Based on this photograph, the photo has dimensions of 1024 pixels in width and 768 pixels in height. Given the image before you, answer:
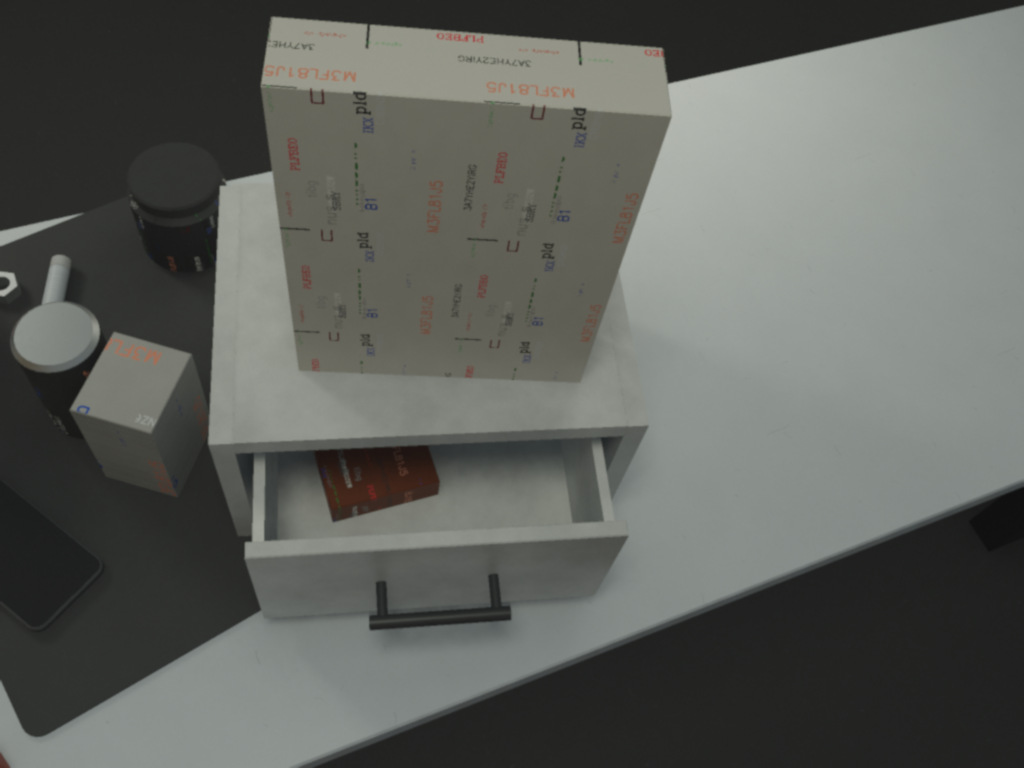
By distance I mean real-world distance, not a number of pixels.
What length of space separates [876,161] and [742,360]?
34.1cm

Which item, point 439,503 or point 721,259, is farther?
point 721,259

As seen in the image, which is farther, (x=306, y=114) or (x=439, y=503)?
(x=439, y=503)

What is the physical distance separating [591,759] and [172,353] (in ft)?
3.24

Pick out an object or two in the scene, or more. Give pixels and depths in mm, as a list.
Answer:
- box (455, 193): 569 mm

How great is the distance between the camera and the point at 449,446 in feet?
2.92

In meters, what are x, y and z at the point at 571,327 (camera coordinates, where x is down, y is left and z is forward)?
(-0.039, -0.041, 0.691)

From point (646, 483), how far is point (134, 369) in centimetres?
44.9

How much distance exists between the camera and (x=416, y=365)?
0.73m

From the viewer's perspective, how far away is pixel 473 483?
874 mm

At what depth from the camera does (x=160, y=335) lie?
3.062 ft

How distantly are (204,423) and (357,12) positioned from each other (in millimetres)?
1609

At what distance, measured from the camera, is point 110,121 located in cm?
199.3

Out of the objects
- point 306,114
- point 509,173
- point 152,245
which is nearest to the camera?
point 306,114

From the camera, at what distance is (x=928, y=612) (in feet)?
5.47

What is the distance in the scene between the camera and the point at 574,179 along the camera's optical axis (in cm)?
56.1

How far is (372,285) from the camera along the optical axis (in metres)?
0.64

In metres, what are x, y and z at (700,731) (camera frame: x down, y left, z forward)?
(0.528, -0.286, 1.528)
